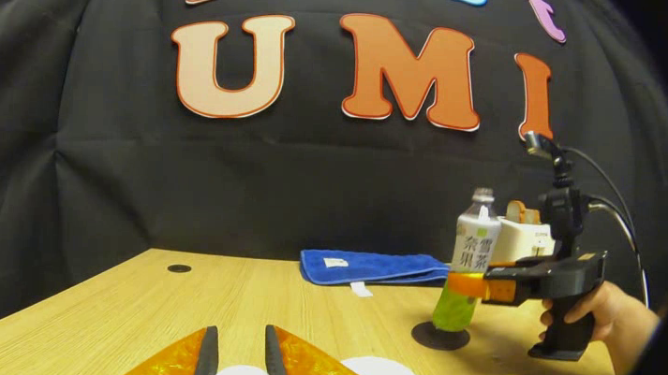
Is pixel (284, 310) more remote from the camera than pixel (241, 58)?
No
I want to know how far pixel (378, 230) is from the camera.
That's 74 cm.
How far away from the viewer does pixel (233, 266) sit?
Roughly 67 cm.
